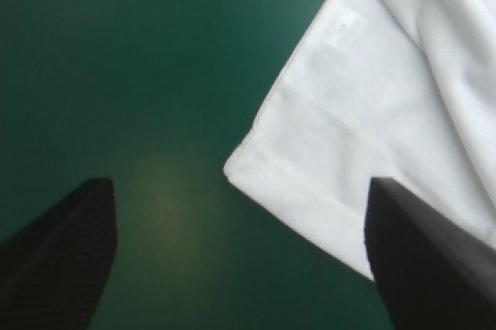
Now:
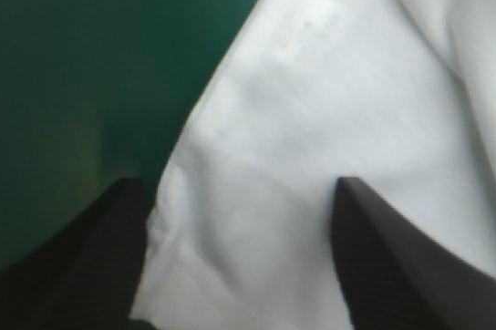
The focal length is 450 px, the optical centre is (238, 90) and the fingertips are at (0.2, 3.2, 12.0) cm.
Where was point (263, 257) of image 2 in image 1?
[317, 153]
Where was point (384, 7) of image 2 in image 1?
[383, 16]
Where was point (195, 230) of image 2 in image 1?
[277, 136]
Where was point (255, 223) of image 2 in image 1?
[313, 133]
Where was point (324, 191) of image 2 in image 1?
[354, 118]
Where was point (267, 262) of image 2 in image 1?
[320, 156]
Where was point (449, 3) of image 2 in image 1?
[416, 13]
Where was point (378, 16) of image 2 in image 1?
[380, 21]
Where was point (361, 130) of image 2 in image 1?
[374, 83]
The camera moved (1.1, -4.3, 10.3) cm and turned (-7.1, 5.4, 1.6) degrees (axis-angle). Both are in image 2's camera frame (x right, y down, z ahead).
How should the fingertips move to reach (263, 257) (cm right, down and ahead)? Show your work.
In image 1: (317, 153)
Lens distortion: small
Corrected for the turn = (317, 153) rotated by (7.1, -5.4, -1.6) degrees = (274, 95)
Parallax in y = 95 − 257 = -162 px
Pixels from centre = 95 − 90 = 5 px
Depth = (focal length × move down − pixels from centre × move ahead) ÷ parallax = (450 × (-4.3) − 5 × 10.3) ÷ (-162) = (-1935 − 51.5) ÷ (-162) = -1986.5 ÷ (-162) = 12.3 cm
Right of the camera = (x − centre x) × depth ÷ focal length = (263 − 238) × 12.3 ÷ 450 = 0.7 cm
Down from the camera = (y − centre y) × depth ÷ focal length = (257 − 90) × 12.3 ÷ 450 = 4.6 cm
From the fingertips = (right, down, depth) − fingertips = (0.7, 4.6, 12.3) − (0.2, 3.2, 12.0) = (0.5, 1.4, 0.3) cm
Between the fingers? maybe
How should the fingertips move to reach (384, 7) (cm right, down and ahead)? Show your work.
In image 1: (383, 16)
Lens distortion: small
Corrected for the turn = (383, 16) rotated by (7.1, -5.4, -1.6) degrees = (338, -44)
Parallax in y = -44 − 7 = -51 px
Pixels from centre = -44 − 90 = -134 px
Depth = (focal length × move down − pixels from centre × move ahead) ÷ parallax = (450 × (-4.3) − (-134) × 10.3) ÷ (-51) = (-1935 − (-1380.2)) ÷ (-51) = -554.8 ÷ (-51) = 10.9 cm
Right of the camera = (x − centre x) × depth ÷ focal length = (384 − 238) × 10.9 ÷ 450 = 3.5 cm
Down from the camera = (y − centre y) × depth ÷ focal length = (7 − 90) × 10.9 ÷ 450 = -2.0 cm
From the fingertips = (right, down, depth) − fingertips = (3.5, -2.0, 10.9) − (0.2, 3.2, 12.0) = (3.3, -5.2, -1.1) cm
Between the fingers? no
